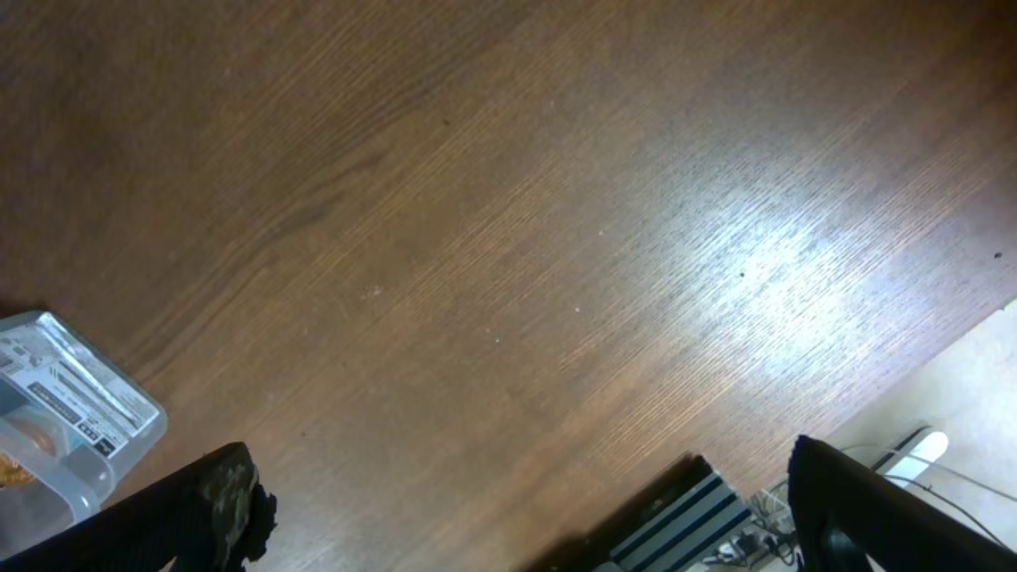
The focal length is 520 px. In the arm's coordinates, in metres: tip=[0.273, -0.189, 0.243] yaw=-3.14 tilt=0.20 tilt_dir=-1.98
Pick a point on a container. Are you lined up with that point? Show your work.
Container: pixel (83, 421)
Where the gripper would land: (475, 243)
Offset right in the picture: about -0.224 m
Offset up in the picture: about -0.091 m
Picture right, in the arm's axes = (cos(yaw), sin(yaw)) = (cos(-3.14), sin(-3.14)) = (-1.000, -0.002)
Picture up, in the arm's axes = (-sin(yaw), cos(yaw)) = (0.002, -1.000)
Move = offset right * picture right + offset up * picture up = -0.224 * (-1.000, -0.002) + (-0.091) * (0.002, -1.000) = (0.224, 0.091) m
New position = tip + move = (0.273, -0.189) + (0.224, 0.091) = (0.497, -0.098) m
Length of the move = sqrt(0.224^2 + 0.091^2) = 0.242 m
Lined up (within 0.02 m)? 0.242 >= 0.02, so no
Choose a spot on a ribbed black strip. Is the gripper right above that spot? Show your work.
Ribbed black strip: pixel (638, 542)
Where the gripper would land: (475, 243)
Offset right in the picture: about 0.123 m
Offset up in the picture: about -0.230 m
Picture right, in the arm's axes = (cos(yaw), sin(yaw)) = (cos(-3.14), sin(-3.14)) = (-1.000, -0.002)
Picture up, in the arm's axes = (-sin(yaw), cos(yaw)) = (0.002, -1.000)
Move = offset right * picture right + offset up * picture up = 0.123 * (-1.000, -0.002) + (-0.230) * (0.002, -1.000) = (-0.123, 0.230) m
New position = tip + move = (0.273, -0.189) + (-0.123, 0.230) = (0.150, 0.041) m
Length of the move = sqrt((-0.123)^2 + 0.230^2) = 0.261 m
Lined up (within 0.02 m)? 0.261 >= 0.02, so no
